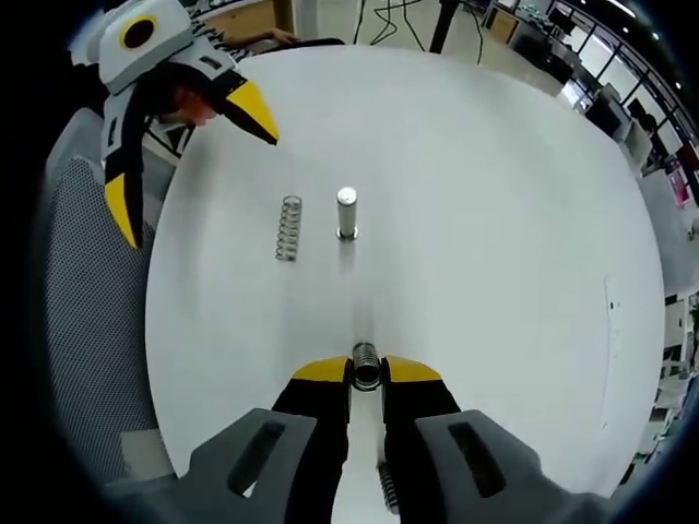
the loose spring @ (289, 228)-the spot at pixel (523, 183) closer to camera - The loose spring @ (289, 228)
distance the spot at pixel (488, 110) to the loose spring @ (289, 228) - 0.321 m
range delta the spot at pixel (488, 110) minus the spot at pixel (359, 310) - 0.085 m
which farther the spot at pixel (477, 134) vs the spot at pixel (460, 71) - The spot at pixel (460, 71)
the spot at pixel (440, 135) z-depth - 0.223 m
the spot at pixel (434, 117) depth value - 0.233 m
